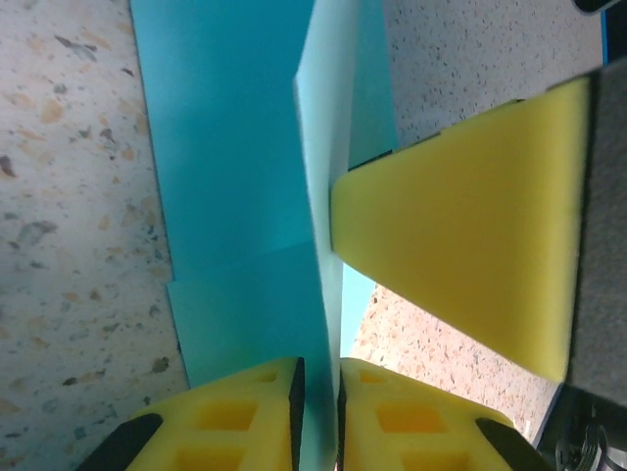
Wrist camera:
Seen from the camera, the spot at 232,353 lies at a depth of eight centimetres.
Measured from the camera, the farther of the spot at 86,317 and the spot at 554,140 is the spot at 86,317.
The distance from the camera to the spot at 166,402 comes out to seven centimetres.
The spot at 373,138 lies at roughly fourteen centimetres from the camera.
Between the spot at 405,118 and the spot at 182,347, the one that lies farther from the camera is the spot at 405,118.
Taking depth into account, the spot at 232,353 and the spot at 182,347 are one centimetre apart.
